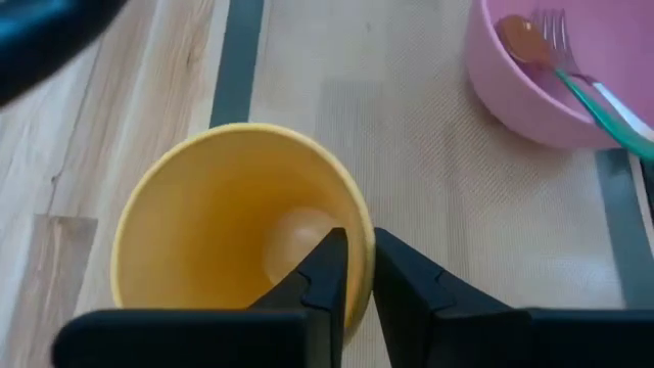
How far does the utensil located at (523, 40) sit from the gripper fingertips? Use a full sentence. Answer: The gap between the jaw tips and the utensil located at (523, 40) is about 8.3in.
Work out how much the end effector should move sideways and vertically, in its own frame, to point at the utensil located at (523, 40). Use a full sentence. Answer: The sideways and vertical offset from the gripper's axis to the utensil located at (523, 40) is 4.9in right and 2.9in up.
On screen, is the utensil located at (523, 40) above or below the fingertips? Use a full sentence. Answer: The utensil located at (523, 40) appears above the fingertips in the picture.
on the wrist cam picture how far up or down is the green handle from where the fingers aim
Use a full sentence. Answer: In the gripper frame, the vertical correction needed to align with the green handle is 1.0in up.
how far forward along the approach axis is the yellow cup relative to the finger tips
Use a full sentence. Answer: The axial distance from the jaws to the yellow cup is 1.2in.
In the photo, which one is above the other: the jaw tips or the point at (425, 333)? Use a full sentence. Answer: The jaw tips appear above the point at (425, 333) in the photo.
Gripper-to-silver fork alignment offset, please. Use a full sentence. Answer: Before approaching the silver fork, the arm must first move 6.0in right and 3.6in up.
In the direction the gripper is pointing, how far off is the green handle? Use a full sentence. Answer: Only counting the approach direction, the green handle is forward of the fingertip plane by 1.5in.
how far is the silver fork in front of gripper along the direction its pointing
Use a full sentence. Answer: The fingertips would draw even with the silver fork after a forward move of 7.0in.
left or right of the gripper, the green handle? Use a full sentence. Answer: To bring the tool in line with the green handle, nudge it right.
